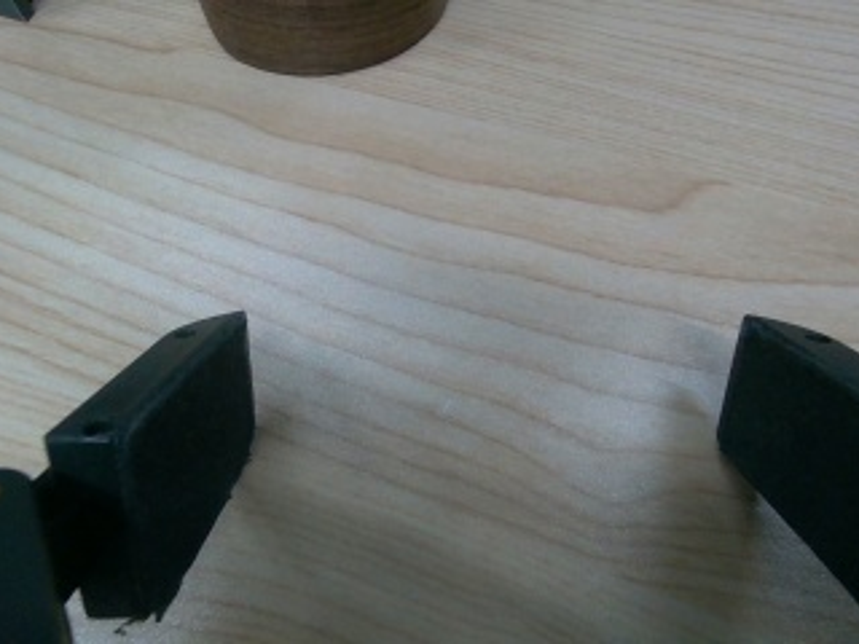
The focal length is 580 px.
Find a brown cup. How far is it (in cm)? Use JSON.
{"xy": [293, 36], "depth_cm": 13.2}
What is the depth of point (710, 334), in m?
0.110
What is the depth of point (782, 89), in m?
0.140
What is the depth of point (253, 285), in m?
0.115
